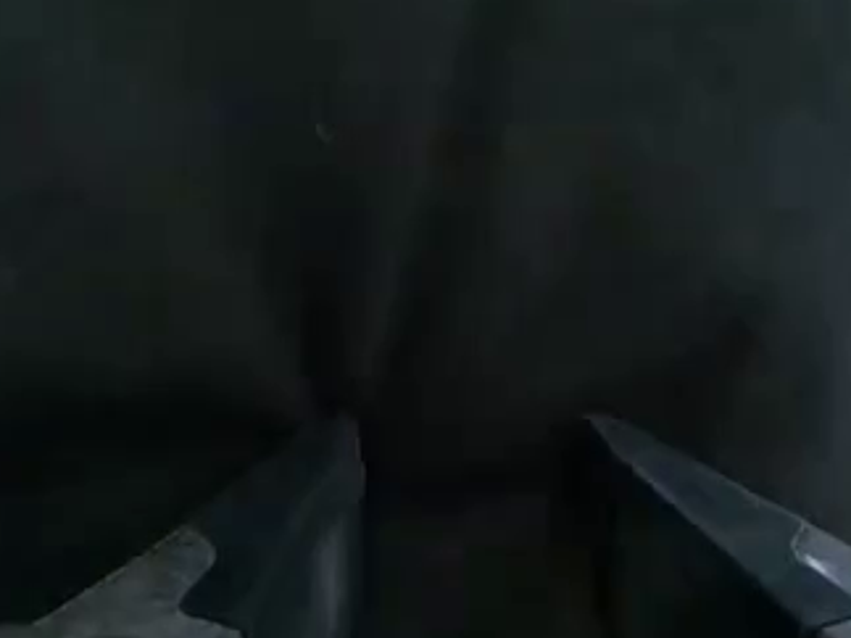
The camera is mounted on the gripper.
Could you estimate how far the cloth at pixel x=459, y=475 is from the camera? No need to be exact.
11cm
